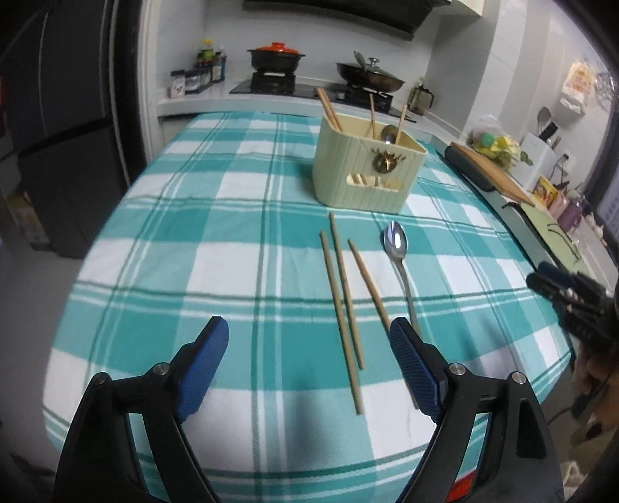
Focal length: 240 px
The spot at pixel column 149, row 170 or the cream utensil holder near column 366, row 170: which one is farther away from the camera? The spot at pixel column 149, row 170.
camera to the metal spoon near column 397, row 242 distance pls
(in centimeters) 31.5 centimetres.
Where along the depth axis is the teal checked tablecloth near column 192, row 233, counting from the camera? (in centimeters) 28.6 centimetres.
the depth at the wooden cutting board near column 490, row 166? (in centimeters) 59.1 centimetres.
Please compare the lidded wok near column 370, row 75 and the spot at pixel column 253, row 188 and say which is nearer to the camera. The spot at pixel column 253, row 188.
Tell me how much more distant the spot at pixel column 353, row 166 is than the spot at pixel column 329, row 344. (in centimeters) 9.6 centimetres.
Need the farther of the spot at pixel column 390, row 419 and the spot at pixel column 322, row 56 from the camera. The spot at pixel column 322, row 56.
Measure how far the metal spoon near column 397, row 242 and the cream utensil holder near column 366, row 170 are from each other. (in centimeters) 11.1 centimetres.
